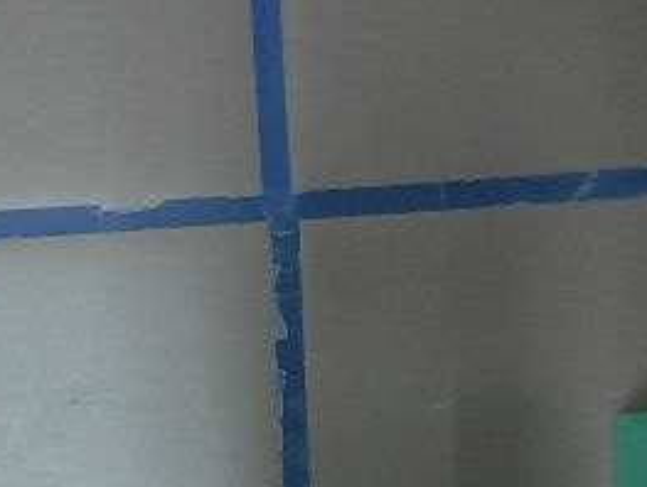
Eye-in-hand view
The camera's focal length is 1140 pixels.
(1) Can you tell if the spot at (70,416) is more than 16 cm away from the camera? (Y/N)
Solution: Y
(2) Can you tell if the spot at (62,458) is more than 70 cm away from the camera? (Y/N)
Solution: N
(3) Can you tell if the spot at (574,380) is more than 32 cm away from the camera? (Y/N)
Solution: Y
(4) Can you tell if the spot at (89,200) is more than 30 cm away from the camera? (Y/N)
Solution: Y
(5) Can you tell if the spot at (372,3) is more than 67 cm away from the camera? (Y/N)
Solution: N
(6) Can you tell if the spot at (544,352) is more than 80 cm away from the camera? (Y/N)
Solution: N
